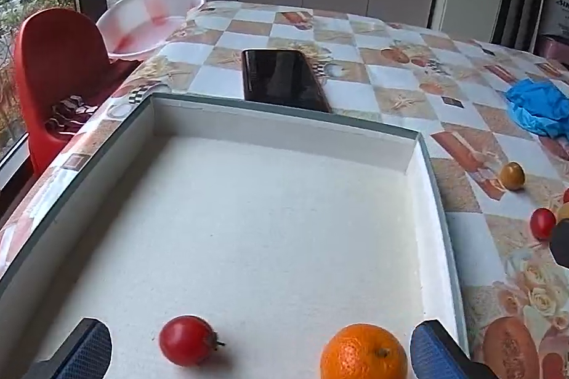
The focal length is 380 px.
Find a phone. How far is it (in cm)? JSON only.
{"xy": [274, 76], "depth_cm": 36.9}
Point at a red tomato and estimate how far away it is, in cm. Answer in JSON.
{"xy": [189, 339], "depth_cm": 14.7}
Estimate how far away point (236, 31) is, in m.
0.499
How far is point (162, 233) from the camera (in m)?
0.217
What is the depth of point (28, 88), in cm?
70.4
